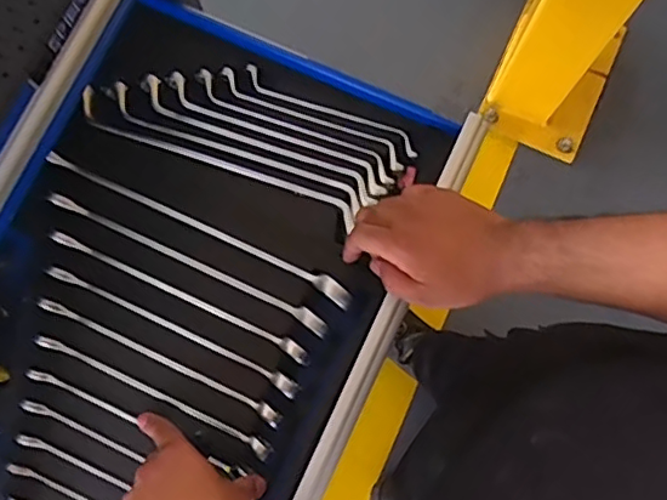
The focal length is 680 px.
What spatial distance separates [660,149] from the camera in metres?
1.480

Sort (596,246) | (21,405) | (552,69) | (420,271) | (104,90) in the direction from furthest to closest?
1. (552,69)
2. (104,90)
3. (21,405)
4. (420,271)
5. (596,246)

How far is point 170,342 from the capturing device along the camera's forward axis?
0.598 metres

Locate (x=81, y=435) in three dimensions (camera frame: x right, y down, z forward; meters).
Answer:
(-0.217, 0.159, 0.584)

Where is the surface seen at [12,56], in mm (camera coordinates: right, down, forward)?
(-228, -138, 482)

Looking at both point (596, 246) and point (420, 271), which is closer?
point (596, 246)

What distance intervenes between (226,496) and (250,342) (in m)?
0.141

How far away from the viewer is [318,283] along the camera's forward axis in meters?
0.593

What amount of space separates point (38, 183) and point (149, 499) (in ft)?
0.990

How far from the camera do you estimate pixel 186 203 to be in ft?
2.035

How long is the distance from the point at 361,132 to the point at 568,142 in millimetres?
948

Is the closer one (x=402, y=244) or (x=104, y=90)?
(x=402, y=244)

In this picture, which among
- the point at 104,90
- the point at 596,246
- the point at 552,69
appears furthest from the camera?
the point at 552,69

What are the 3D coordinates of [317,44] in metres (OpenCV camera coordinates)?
(-0.043, -0.535, 1.764)

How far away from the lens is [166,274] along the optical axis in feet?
2.005

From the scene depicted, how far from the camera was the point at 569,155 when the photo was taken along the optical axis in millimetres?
1459

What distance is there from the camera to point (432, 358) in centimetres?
122.3

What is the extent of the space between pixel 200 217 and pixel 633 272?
365 millimetres

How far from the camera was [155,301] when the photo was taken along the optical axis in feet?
1.986

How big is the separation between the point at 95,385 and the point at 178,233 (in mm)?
151

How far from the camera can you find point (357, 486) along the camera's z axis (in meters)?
1.346

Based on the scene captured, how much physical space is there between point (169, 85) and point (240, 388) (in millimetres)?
293

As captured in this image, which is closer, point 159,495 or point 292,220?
point 159,495
